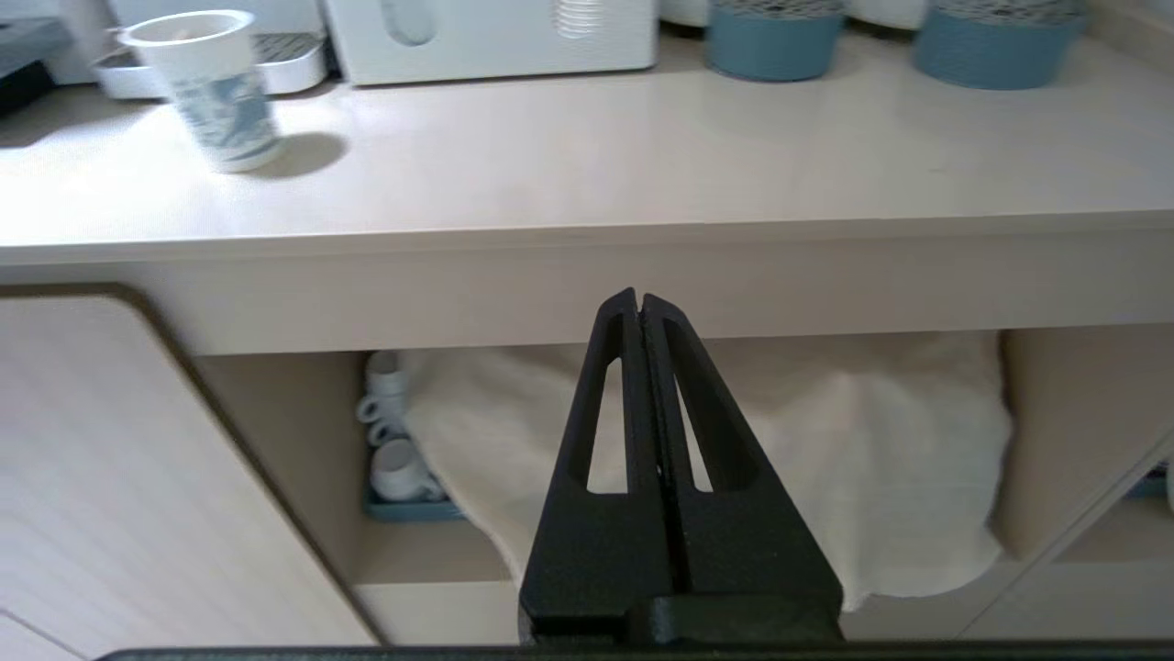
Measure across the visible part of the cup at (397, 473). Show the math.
Physical span ≈ 7.7 cm
Opposite edges: (380, 447), (415, 499)
Span in pixels = √((415 − 380)² + (499 − 447)²) = 63 px
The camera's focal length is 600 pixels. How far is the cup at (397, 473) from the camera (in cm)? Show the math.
Distance from the camera = focal length × physical span ÷ span in pixels = 600 × 7.7 ÷ 63 = 73.3 cm
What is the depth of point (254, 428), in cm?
52.1
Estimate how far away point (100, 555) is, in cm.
61.6
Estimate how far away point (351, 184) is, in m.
0.41
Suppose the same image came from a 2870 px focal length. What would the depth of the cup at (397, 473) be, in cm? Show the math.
Distance from the camera = focal length × physical span ÷ span in pixels = 2870 × 7.7 ÷ 63 = 350.8 cm
